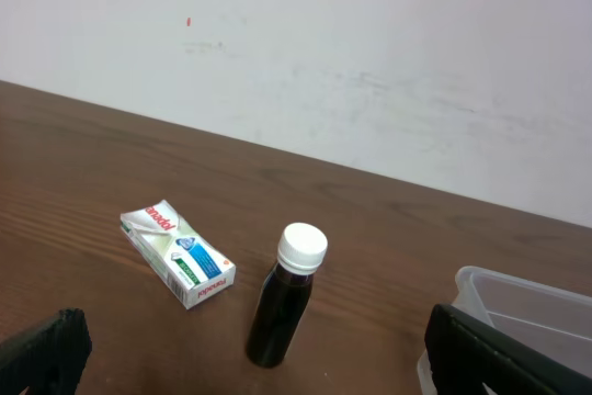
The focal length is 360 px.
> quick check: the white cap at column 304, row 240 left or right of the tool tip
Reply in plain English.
Aligning the TCP with the white cap at column 304, row 240 requires a shift to the right.
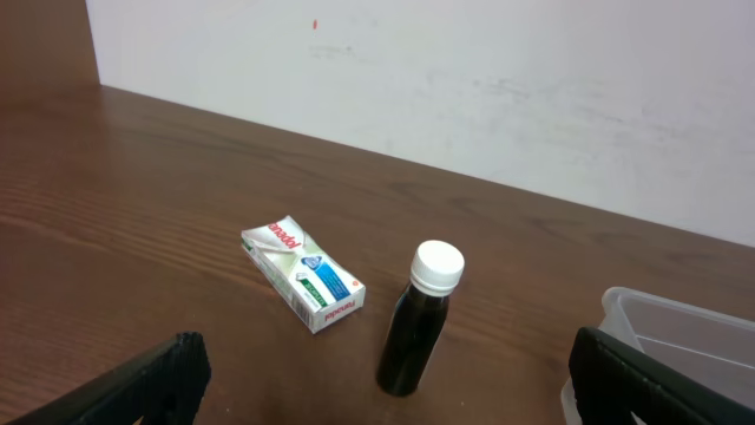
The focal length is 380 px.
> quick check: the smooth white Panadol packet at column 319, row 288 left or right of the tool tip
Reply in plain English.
Aligning the TCP with the smooth white Panadol packet at column 319, row 288 requires a shift to the left.
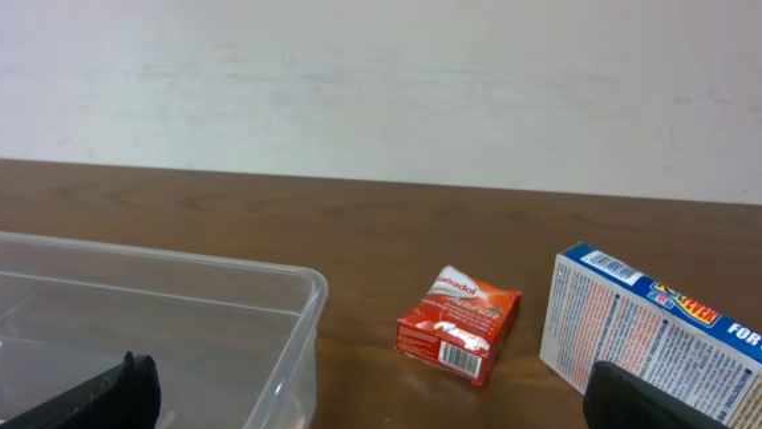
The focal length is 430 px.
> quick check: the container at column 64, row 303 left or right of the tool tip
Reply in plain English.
Aligning the TCP with the container at column 64, row 303 requires a shift to the left.
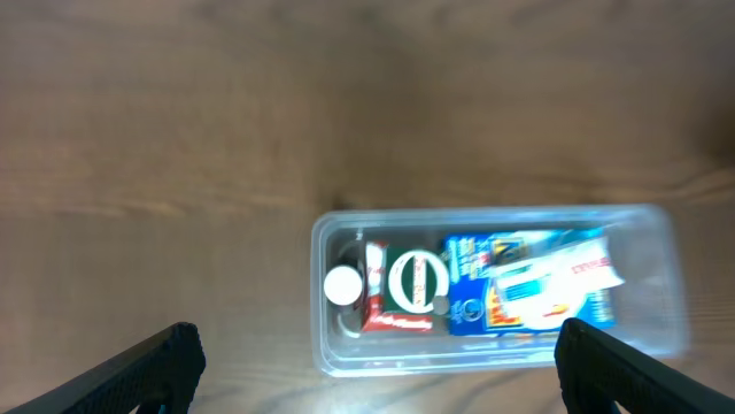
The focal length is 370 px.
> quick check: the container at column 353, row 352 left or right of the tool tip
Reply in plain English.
Aligning the TCP with the container at column 353, row 352 requires a shift to the left.
